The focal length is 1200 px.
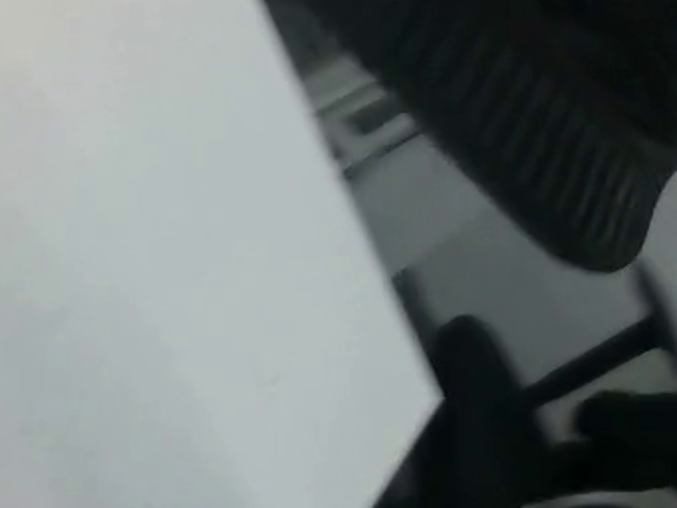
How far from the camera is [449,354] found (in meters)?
1.435

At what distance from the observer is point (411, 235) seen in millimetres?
2388

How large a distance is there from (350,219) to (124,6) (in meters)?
0.209

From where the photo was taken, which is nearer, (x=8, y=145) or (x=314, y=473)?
(x=8, y=145)

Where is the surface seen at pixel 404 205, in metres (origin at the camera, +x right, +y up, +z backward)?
(0.127, 0.094, -2.394)

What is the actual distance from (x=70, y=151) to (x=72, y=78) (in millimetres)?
42

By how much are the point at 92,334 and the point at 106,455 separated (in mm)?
51

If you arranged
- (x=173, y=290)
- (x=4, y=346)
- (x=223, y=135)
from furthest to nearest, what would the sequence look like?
(x=223, y=135), (x=173, y=290), (x=4, y=346)

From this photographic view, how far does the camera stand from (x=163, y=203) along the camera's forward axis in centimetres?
55.8

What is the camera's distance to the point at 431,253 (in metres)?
2.420

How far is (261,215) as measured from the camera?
640 mm

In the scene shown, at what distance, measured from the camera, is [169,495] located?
1.552 ft

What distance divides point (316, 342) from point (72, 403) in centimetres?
21.4

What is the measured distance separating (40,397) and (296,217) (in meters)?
0.272

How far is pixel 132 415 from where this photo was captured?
1.550 ft

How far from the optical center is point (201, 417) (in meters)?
0.514

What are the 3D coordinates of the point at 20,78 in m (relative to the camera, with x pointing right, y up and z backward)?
(-0.131, 0.073, -0.497)

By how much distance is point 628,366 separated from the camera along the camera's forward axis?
1.922 metres

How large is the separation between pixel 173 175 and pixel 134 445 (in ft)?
0.514

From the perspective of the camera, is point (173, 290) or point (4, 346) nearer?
point (4, 346)

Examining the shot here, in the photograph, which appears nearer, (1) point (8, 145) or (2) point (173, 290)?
(1) point (8, 145)

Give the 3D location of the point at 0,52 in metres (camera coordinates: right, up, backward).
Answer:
(-0.138, 0.082, -0.491)

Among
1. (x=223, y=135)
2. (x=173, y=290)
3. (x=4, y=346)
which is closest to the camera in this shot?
(x=4, y=346)
